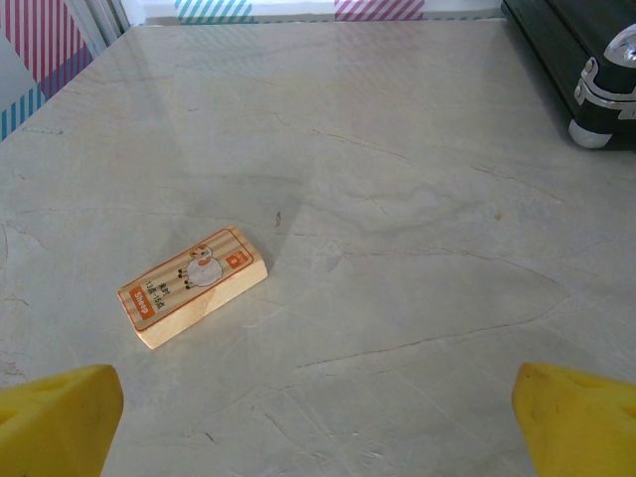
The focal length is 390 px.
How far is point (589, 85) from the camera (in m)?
0.199
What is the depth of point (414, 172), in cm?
22.3
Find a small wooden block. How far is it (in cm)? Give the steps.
Pixel: (194, 283)
Edges: (132, 321), (254, 246)
Apparent size = √((254 - 132)² + (321 - 246)²) = 143 px
True size ≈ 5.9 cm
Depth = focal length × true size / apparent size = 390 × 5.9 / 143 = 16.1 cm
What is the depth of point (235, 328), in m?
0.167
